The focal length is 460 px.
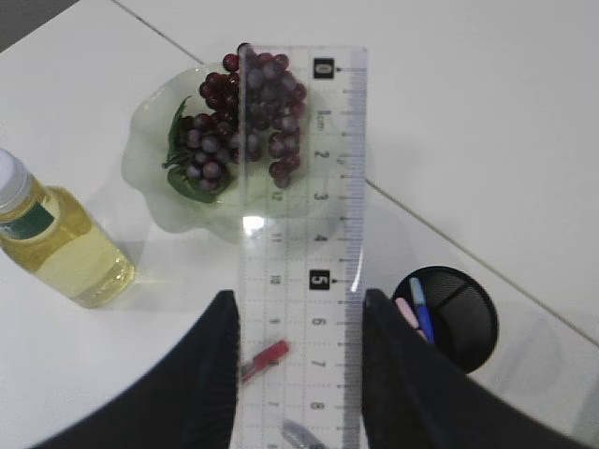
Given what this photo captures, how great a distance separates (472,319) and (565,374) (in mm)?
123

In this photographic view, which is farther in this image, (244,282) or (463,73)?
(463,73)

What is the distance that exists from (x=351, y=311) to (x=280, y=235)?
25 millimetres

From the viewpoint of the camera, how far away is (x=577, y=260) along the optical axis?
0.47 m

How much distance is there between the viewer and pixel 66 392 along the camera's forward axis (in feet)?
1.37

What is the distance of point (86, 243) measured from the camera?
1.200 ft

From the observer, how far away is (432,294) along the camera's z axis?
39.9 cm

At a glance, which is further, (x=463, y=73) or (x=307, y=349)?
(x=463, y=73)

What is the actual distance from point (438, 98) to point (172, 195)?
33.2cm

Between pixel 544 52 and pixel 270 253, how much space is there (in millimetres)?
607

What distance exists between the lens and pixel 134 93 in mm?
564

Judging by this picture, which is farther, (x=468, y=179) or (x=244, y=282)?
(x=468, y=179)

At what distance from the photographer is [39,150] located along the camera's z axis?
1.740 feet

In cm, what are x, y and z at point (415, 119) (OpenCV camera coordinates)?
(13.6, -10.3, 54.6)

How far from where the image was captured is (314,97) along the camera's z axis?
11.1cm

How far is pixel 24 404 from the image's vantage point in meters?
0.41

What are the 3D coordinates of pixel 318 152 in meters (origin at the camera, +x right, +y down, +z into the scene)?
(0.004, -0.013, 0.111)
